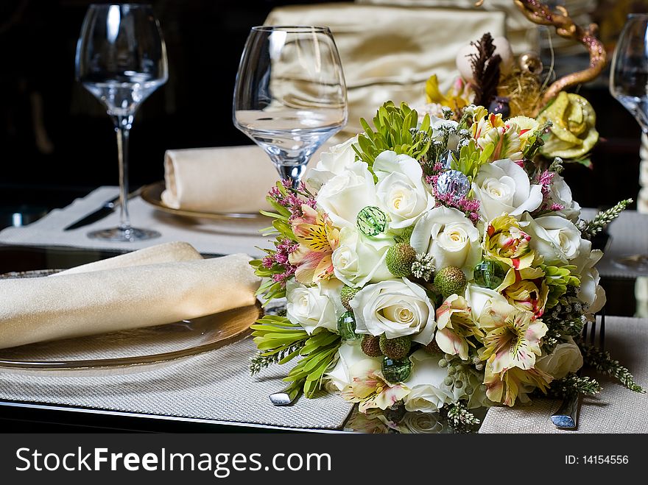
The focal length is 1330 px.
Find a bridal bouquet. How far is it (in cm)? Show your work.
Position in the image: (439, 255)
Edge pixels: (289, 382), (593, 126)
Size in the image = √((593 - 289)² + (382 - 126)²) = 397 px
Real size ≈ 27.8 cm
Distance from the camera = focal length · real size / size in the image = 1330 · 27.8 / 397 = 93.1 cm
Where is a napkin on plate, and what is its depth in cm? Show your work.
Position in the image: (220, 179)
Edge pixels: (164, 183), (316, 163)
Size in the image = √((316 - 164)² + (183 - 163)²) = 153 px
Real size ≈ 16.0 cm
Distance from the camera = focal length · real size / size in the image = 1330 · 16.0 / 153 = 139.1 cm
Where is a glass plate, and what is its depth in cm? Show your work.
Position in the image: (156, 202)
Edge pixels: (140, 193), (266, 221)
Size in the image = √((266 - 140)² + (221 - 193)²) = 129 px
Real size ≈ 14.1 cm
Distance from the camera = focal length · real size / size in the image = 1330 · 14.1 / 129 = 145.4 cm
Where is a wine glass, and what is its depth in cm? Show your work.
Position in the image: (290, 94)
Edge pixels: (290, 26), (291, 185)
Size in the image = √((291 - 290)² + (185 - 26)²) = 159 px
Real size ≈ 12.9 cm
Distance from the camera = focal length · real size / size in the image = 1330 · 12.9 / 159 = 107.9 cm
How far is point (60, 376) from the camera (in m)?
0.93
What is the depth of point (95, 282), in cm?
100.4
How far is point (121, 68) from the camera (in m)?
1.40
